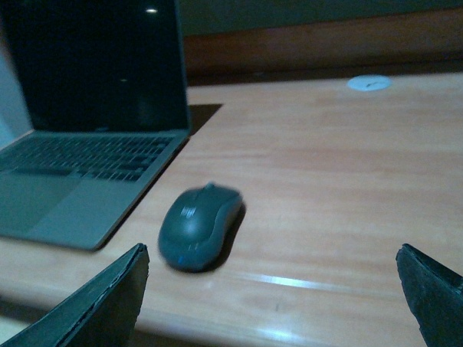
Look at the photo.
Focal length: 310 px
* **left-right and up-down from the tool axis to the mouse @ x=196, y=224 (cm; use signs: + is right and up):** [-5, -7]
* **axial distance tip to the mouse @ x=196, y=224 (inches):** 4
